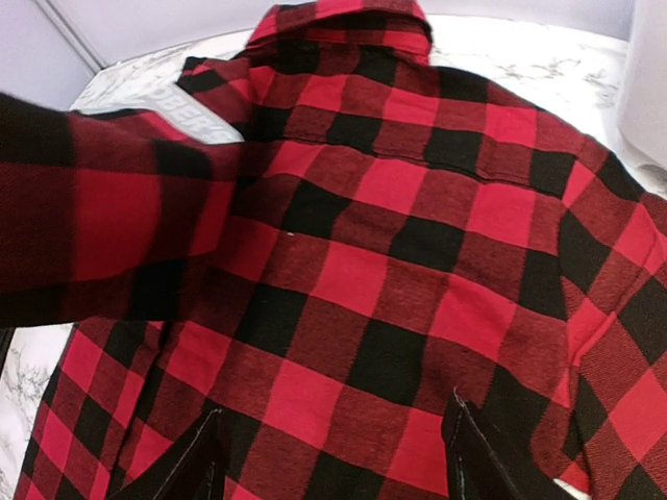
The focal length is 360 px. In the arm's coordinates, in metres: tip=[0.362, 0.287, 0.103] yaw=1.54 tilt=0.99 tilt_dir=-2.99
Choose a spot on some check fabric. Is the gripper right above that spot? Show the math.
Check fabric: at (396, 261)
Going straight down, the gripper lands at: (375, 428)
Offset right in the image ≈ 0.018 m
Offset up in the image ≈ 0.093 m
Image right, in the arm's axes = (cos(yaw), sin(yaw)) = (cos(1.54), sin(1.54)) = (0.031, 1.000)
Image up, in the arm's axes = (-sin(yaw), cos(yaw)) = (-1.000, 0.031)
Move = offset right * image right + offset up * image up = 0.018 * (0.031, 1.000) + 0.093 * (-1.000, 0.031) = (-0.092, 0.021) m
Goal = tip + move = (0.362, 0.287) + (-0.092, 0.021) = (0.270, 0.308) m
Length of the move = sqrt((-0.092)^2 + 0.021^2) = 0.094 m
Lined up (within 0.02 m)? 0.094 >= 0.02, so no
